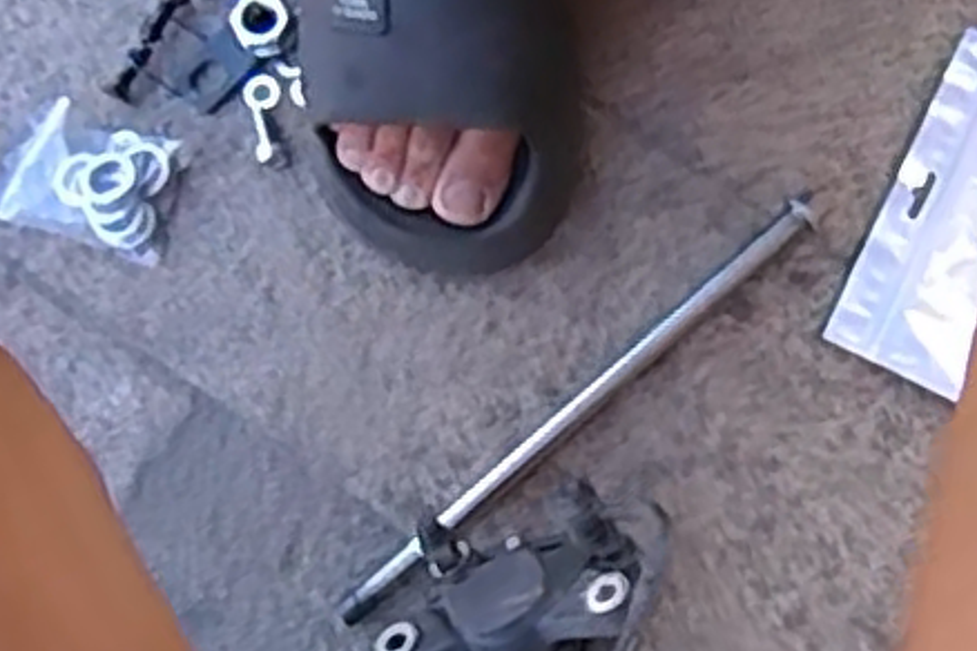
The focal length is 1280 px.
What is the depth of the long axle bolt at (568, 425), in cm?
54.8
